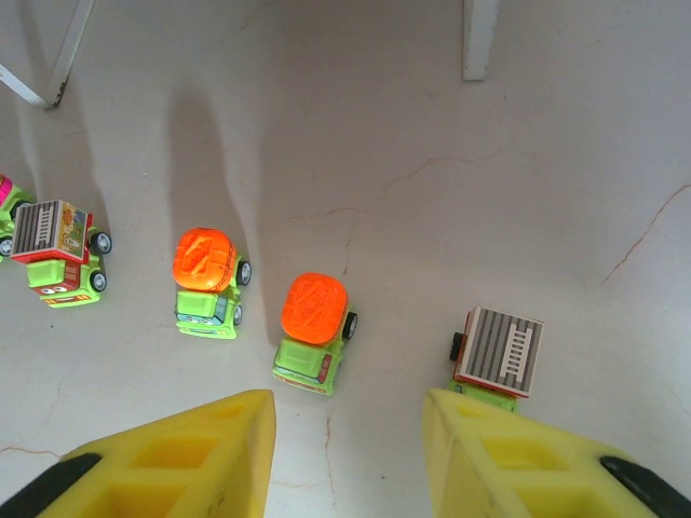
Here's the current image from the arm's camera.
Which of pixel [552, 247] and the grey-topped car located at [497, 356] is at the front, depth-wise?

When pixel [552, 247] and the grey-topped car located at [497, 356] are compared by distance to the camera, the closer is the grey-topped car located at [497, 356].

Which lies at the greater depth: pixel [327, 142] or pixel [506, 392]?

Comparing how far pixel [327, 142] and pixel [506, 392] are from the camera, the farther is pixel [327, 142].

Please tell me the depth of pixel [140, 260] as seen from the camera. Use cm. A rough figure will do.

Pixel [140, 260] sits 24 centimetres from the camera.

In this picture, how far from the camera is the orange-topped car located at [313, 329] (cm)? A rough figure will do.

Relative to the camera, the orange-topped car located at [313, 329] sits at a depth of 18 centimetres.

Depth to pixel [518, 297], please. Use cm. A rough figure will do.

In camera coordinates, pixel [518, 297] has a depth of 20 centimetres.

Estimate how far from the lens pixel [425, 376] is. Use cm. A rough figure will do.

From the viewpoint of this photo, pixel [425, 376] is 20 centimetres away.

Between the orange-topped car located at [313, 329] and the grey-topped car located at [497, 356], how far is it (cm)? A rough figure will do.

The distance separating the grey-topped car located at [497, 356] and the orange-topped car located at [313, 329] is roughly 7 centimetres.

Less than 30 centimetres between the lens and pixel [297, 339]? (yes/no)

Yes

